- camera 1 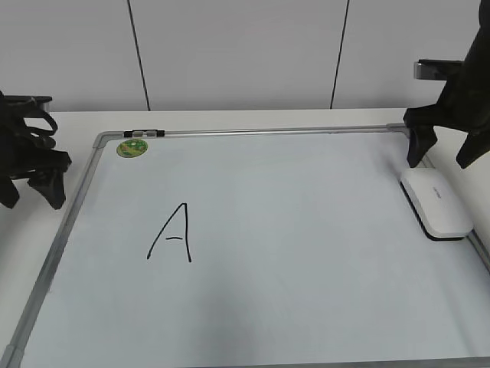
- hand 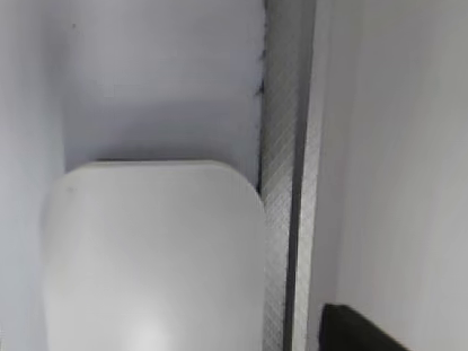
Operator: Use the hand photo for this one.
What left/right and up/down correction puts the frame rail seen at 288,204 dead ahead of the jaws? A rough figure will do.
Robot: 0.04 meters right; 0.01 meters up
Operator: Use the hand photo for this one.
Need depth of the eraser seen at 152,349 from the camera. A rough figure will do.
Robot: 0.19 meters
